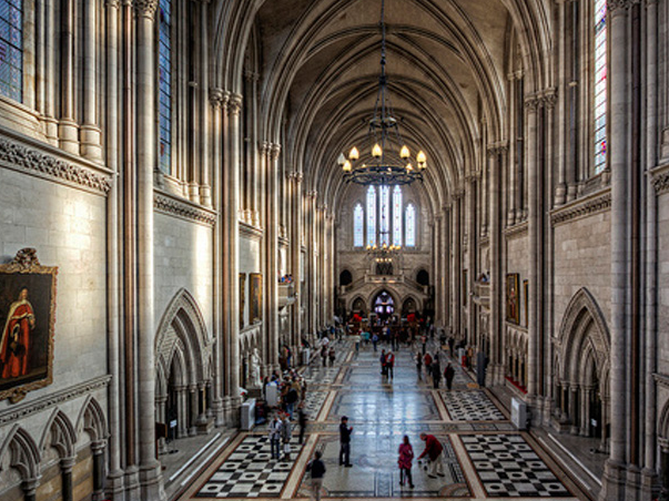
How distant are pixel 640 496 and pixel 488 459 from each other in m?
3.94

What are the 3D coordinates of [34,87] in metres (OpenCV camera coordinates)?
(-4.68, -2.56, 8.69)

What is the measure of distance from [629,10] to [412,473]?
10.6m

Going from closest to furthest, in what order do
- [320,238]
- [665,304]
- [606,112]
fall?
[665,304], [606,112], [320,238]

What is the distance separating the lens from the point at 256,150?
21.4m

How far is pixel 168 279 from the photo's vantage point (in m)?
12.3

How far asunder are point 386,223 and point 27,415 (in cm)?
4785

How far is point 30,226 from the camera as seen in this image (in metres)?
7.70

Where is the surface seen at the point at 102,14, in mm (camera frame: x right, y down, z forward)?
(-4137, -4226, 9896)

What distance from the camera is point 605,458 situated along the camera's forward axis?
433 inches

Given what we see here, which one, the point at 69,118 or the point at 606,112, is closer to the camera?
the point at 69,118

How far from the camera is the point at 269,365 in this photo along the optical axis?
21.3 m

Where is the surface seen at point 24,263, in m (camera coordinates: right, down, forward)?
(-4.11, 0.18, 7.29)

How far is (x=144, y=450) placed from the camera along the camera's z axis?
32.6 ft

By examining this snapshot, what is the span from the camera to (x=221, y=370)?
15.6 m

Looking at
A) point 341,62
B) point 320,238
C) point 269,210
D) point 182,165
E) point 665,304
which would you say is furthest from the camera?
point 320,238

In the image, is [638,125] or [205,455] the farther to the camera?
[205,455]

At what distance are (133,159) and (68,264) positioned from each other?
263 centimetres

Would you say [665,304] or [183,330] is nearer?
[665,304]

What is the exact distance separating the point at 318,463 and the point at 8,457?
4992 millimetres

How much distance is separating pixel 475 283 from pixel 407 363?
5.72 meters

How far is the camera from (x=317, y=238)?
41.4 metres

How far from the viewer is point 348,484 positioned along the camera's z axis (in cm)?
1085
